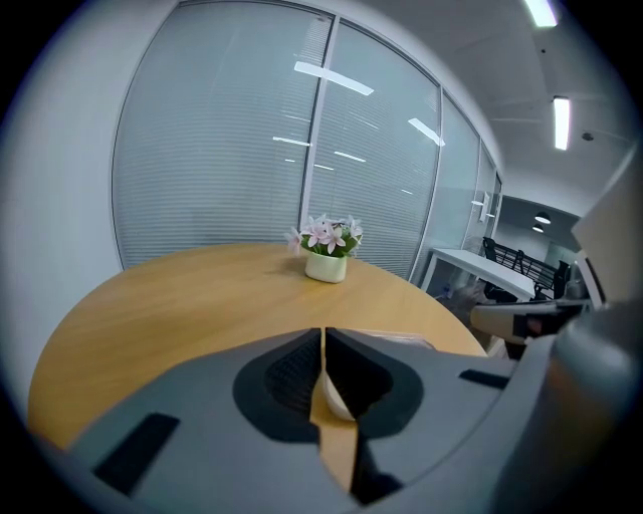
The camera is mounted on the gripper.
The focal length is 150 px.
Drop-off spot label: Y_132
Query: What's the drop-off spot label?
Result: The drop-off spot label is Y_132.
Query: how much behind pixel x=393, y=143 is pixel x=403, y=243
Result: The difference in camera distance, pixel x=403, y=243 minus pixel x=393, y=143, is 35.6 cm.
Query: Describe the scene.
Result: A grey and black gripper is held over a rounded wooden table, with a pale object partly visible between its fingers. A white pot of pink and white flowers sits near the far edge, in front of glass panels with blinds. To the right, the office continues with a white table, dark chairs and ceiling lights.
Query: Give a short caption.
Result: A robot gripper reaches over a wooden table with a potted flower arrangement in an office.
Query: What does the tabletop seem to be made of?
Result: Light wood or wood-look laminate.
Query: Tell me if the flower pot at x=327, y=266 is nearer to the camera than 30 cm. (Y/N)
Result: N
